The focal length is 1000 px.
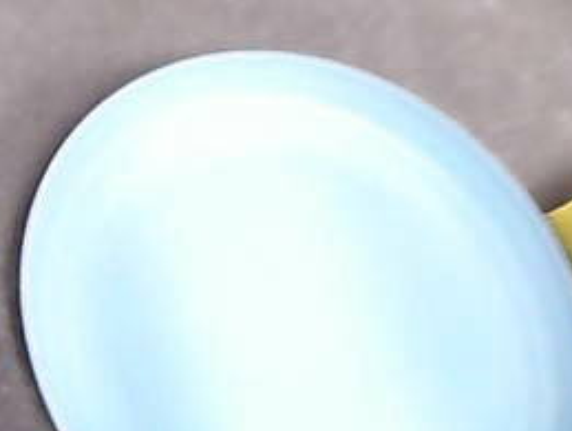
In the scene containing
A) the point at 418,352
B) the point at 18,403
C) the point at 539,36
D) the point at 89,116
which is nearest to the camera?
the point at 18,403

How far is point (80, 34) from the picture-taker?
0.38m

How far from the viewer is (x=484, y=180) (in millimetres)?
393

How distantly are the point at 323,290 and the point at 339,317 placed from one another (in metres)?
0.01

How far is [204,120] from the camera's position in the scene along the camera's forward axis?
36.0 cm

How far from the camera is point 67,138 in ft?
1.16

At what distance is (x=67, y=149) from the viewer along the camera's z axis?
0.33m

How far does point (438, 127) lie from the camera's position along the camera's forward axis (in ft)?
1.28

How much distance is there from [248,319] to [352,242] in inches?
2.16

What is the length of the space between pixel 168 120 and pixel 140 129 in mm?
12

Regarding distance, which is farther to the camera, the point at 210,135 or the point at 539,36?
the point at 539,36

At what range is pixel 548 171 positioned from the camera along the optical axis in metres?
0.44

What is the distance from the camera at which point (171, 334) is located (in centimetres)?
32.5

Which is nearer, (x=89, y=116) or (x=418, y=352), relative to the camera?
(x=89, y=116)

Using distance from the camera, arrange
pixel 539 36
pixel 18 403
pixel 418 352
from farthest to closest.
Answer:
pixel 539 36, pixel 418 352, pixel 18 403

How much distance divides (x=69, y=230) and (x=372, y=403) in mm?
116

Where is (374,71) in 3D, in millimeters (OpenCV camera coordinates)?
(37, -59, 426)

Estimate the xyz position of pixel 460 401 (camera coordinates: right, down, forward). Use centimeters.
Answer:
(6.2, 6.6, 35.2)

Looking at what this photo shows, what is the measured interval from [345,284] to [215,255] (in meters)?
0.05

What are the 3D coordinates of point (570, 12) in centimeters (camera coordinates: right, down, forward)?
(13.8, -9.7, 49.7)

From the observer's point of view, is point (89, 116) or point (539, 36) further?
point (539, 36)

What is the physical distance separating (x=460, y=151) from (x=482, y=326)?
69 mm

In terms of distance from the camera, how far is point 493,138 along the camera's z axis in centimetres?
43.4
